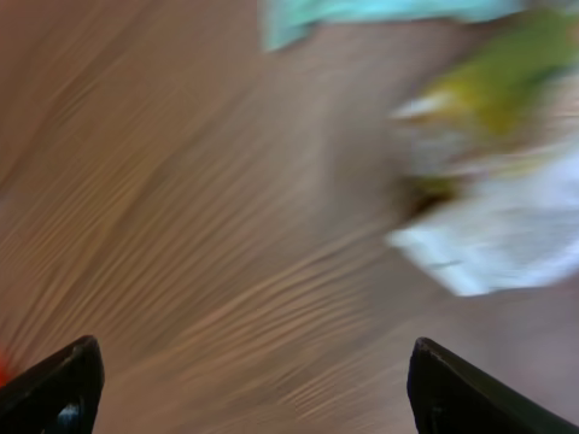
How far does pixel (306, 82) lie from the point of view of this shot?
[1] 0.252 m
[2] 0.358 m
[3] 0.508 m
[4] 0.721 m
1
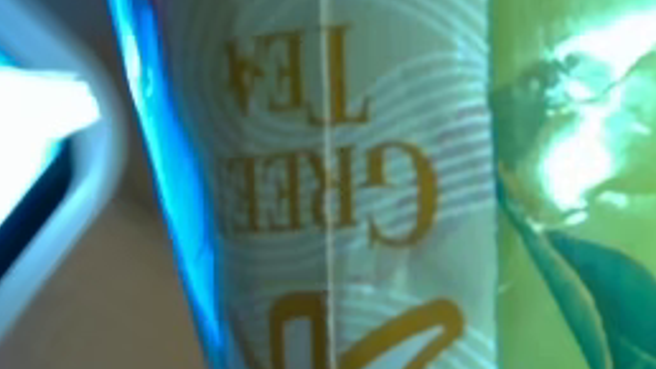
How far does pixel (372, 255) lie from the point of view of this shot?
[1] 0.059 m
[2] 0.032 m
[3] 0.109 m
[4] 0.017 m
1
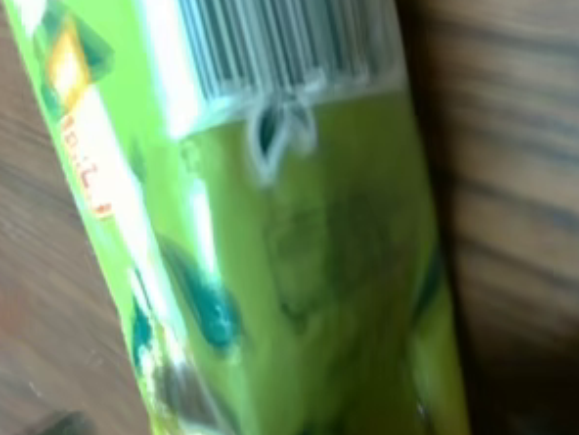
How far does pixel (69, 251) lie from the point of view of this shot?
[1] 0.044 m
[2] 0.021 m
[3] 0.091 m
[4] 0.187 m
4
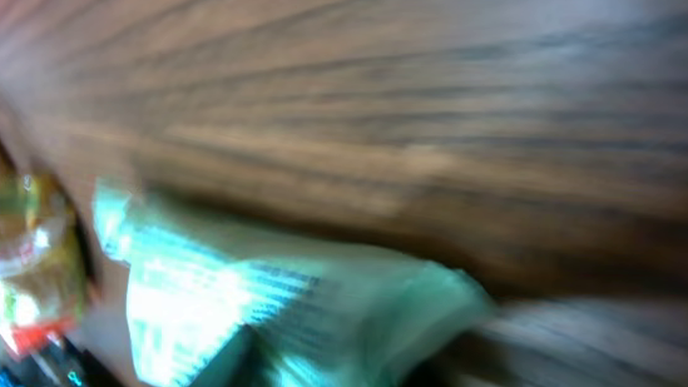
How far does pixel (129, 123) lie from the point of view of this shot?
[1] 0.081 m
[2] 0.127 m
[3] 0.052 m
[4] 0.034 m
2
